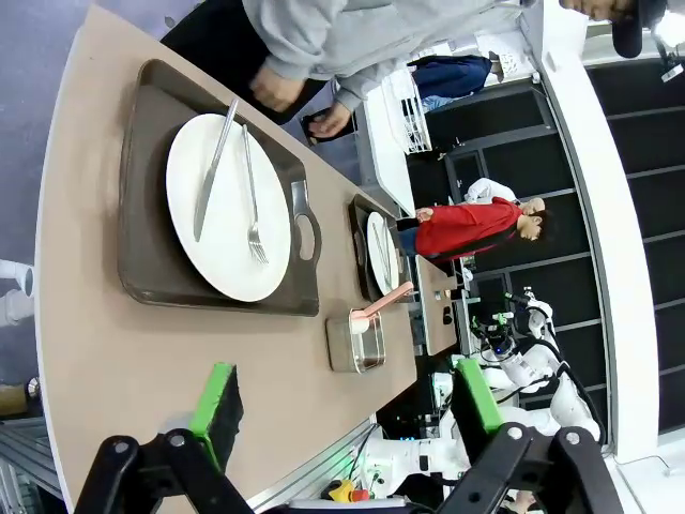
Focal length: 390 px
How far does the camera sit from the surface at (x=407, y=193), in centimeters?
Roughly 174.4 centimeters.
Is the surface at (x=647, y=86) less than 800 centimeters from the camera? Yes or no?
Yes.
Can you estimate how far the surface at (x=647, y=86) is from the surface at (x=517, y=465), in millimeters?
Roughly 5586 millimeters.
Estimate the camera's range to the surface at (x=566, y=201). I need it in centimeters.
Roughly 416.2 centimeters.
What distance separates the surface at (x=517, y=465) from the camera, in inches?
Roughly 3.5 inches.
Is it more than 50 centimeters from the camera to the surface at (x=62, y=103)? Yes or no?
No.
